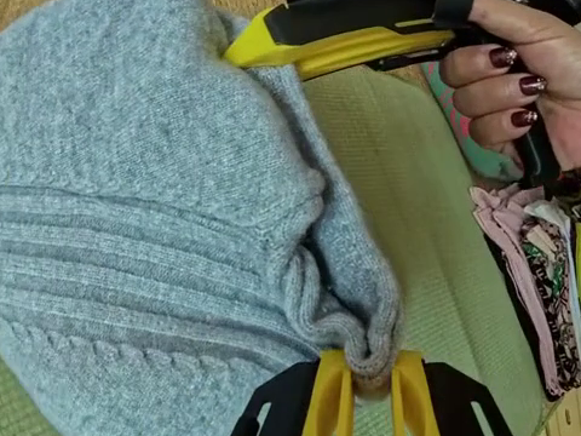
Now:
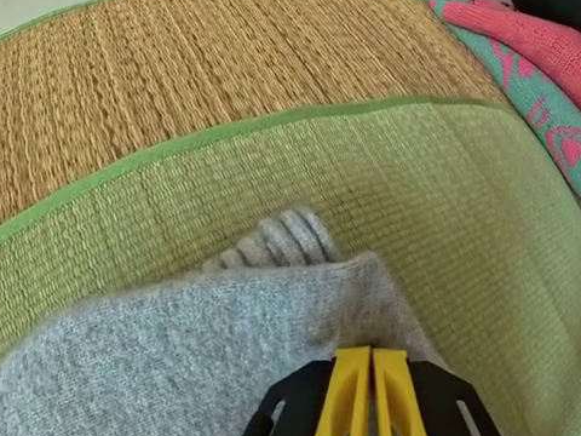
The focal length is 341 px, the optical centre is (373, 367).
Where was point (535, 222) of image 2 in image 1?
[419, 157]
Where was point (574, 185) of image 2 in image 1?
[465, 152]
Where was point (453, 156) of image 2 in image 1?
[363, 98]
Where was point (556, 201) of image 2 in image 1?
[444, 155]
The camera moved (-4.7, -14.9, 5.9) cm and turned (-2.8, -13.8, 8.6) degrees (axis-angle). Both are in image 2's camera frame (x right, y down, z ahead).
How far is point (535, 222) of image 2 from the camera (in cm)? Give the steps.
Match in image 1: (419, 157)
Lens distortion: too large to triangulate
Estimated depth ≈ 27.2 cm
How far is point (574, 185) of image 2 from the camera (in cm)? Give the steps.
Match in image 1: (465, 152)
Lens distortion: too large to triangulate
Estimated depth ≈ 31.5 cm
